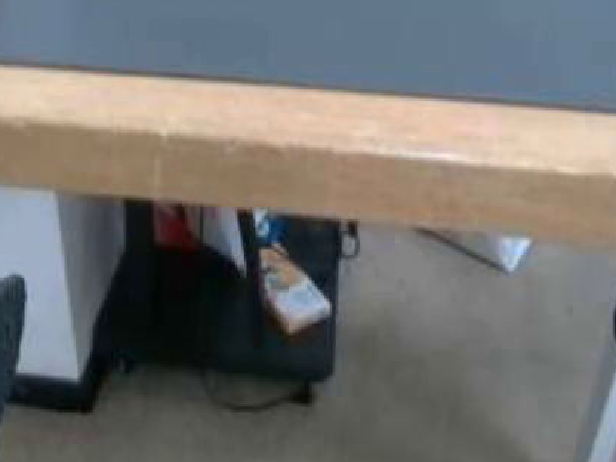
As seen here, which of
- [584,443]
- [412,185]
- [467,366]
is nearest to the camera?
[412,185]

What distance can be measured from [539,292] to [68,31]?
1.348 meters

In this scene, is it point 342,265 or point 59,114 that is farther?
point 342,265

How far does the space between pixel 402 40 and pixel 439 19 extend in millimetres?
28

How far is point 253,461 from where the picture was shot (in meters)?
1.142

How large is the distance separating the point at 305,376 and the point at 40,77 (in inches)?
38.07

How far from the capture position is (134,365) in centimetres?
127.4

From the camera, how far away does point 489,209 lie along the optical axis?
242 mm

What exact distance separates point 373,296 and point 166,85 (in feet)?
3.994

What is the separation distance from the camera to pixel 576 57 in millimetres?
296

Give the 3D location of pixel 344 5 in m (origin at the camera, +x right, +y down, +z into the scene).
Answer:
(0.016, -0.077, 0.333)

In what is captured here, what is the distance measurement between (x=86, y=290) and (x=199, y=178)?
0.990 meters

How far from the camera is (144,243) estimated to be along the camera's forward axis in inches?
47.00

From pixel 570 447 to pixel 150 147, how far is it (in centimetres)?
112.0

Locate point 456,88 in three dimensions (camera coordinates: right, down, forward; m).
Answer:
(0.054, -0.039, 0.271)

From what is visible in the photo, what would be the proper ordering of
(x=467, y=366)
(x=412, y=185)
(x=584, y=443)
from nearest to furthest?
(x=412, y=185) < (x=584, y=443) < (x=467, y=366)

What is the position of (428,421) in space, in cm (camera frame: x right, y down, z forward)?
(20.2, 24.5, 123.1)

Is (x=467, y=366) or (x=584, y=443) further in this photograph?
(x=467, y=366)

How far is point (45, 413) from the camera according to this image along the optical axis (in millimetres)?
1180

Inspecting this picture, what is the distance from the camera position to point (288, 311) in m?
1.255

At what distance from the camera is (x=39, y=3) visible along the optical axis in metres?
0.326

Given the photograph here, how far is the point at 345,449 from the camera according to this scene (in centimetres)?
117.3
